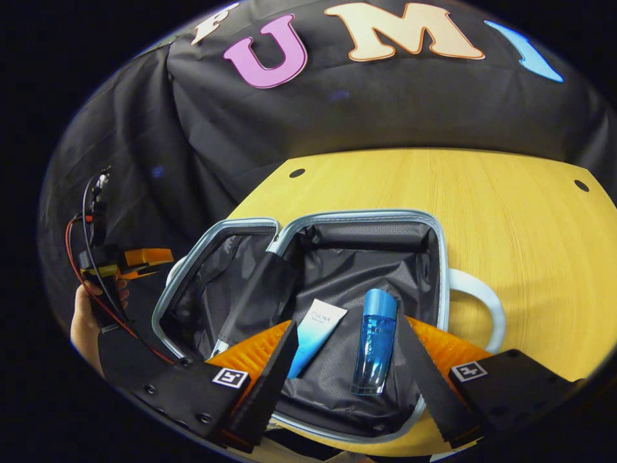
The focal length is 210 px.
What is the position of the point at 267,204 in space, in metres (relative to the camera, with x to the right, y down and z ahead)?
(-0.118, -0.086, 0.571)

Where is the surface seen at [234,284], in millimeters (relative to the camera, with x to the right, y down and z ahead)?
(-143, 110, 363)

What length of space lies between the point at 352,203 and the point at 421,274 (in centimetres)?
24.8

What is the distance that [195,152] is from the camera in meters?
0.716

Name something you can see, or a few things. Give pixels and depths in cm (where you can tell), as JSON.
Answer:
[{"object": "worktop", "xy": [531, 212]}, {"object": "blue bottle", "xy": [374, 350], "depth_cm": 18.6}, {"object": "pale carry handle", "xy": [495, 310], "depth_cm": 13.6}, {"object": "lid", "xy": [210, 283], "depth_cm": 38.3}, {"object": "white-and-blue tube", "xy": [316, 334], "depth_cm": 24.8}]

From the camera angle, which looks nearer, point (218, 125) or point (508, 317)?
point (508, 317)

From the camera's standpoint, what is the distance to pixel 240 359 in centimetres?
8.7

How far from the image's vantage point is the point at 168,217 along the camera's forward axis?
0.832 m

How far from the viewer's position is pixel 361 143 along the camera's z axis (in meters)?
0.580

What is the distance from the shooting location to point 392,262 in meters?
0.283

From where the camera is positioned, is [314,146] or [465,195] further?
[314,146]

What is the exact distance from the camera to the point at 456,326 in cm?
19.0

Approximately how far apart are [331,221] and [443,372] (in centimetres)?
27.5

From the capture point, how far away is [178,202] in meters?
0.823

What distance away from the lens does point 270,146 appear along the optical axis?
66.4cm

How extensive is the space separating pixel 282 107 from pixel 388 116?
313mm

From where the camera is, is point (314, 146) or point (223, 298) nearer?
point (223, 298)

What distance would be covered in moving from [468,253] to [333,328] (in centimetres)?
24.7
